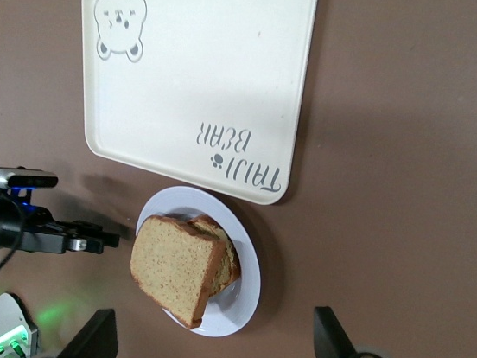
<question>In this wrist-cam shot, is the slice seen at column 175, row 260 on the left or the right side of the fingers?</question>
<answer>Left</answer>
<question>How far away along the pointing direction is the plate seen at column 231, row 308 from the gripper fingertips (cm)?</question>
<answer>27.4 centimetres</answer>
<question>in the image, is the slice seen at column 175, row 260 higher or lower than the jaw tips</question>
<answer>Higher</answer>
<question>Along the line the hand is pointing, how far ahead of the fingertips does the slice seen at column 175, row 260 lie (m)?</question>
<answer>0.259 metres</answer>
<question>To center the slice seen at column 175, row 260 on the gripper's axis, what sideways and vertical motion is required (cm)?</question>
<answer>Left by 6.6 centimetres, then down by 6.0 centimetres</answer>
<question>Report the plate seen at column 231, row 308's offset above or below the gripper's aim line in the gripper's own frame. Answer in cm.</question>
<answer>Down by 13.2 centimetres</answer>
